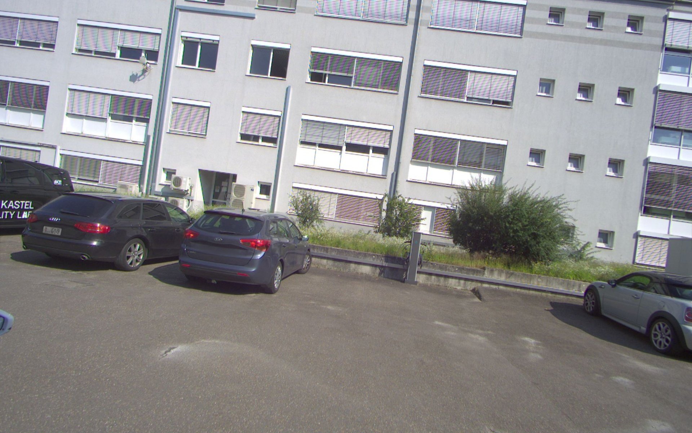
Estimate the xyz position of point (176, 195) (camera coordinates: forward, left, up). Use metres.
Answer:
(16.79, 8.06, 1.42)

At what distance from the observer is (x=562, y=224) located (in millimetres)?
10745

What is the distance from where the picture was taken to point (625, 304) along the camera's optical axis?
7.58 metres

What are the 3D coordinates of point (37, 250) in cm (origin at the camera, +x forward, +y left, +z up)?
(624, 544, -41)

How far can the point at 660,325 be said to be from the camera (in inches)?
259

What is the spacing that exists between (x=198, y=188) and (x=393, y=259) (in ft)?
35.9

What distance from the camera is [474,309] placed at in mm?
8115

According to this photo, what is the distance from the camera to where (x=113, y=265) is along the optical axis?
734 centimetres

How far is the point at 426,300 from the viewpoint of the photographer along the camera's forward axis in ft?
27.1

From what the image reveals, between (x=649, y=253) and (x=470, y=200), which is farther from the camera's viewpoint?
(x=649, y=253)

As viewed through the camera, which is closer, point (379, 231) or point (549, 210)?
point (549, 210)

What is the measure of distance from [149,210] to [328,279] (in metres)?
4.48

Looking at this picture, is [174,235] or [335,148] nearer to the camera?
[174,235]

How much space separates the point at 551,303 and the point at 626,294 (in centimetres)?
212

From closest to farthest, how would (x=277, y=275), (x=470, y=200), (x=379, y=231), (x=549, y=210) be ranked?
(x=277, y=275) → (x=549, y=210) → (x=470, y=200) → (x=379, y=231)

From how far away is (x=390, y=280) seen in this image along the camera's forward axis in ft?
34.5

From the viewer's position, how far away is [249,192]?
16.1 m

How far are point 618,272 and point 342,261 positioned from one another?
973 cm

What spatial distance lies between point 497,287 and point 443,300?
9.88 feet

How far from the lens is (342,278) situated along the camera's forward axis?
32.0 feet

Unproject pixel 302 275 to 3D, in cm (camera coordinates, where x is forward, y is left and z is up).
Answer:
(928, 117, -124)

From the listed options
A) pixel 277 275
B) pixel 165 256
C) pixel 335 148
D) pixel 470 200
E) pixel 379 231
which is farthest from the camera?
pixel 335 148

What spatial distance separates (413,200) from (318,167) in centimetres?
467
